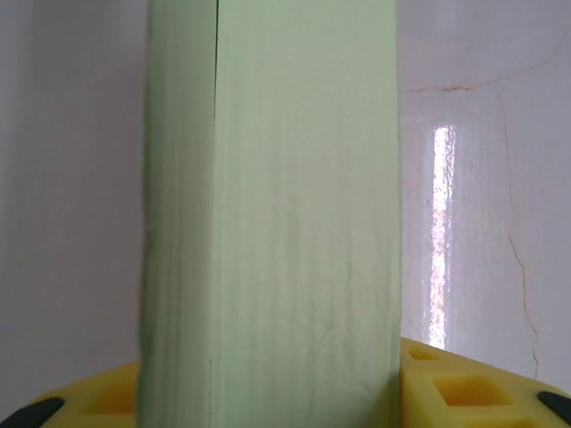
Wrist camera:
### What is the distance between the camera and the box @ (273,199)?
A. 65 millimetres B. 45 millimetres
A

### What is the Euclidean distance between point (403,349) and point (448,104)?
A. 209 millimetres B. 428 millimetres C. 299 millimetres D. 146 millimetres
D

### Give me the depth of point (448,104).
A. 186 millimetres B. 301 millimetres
A

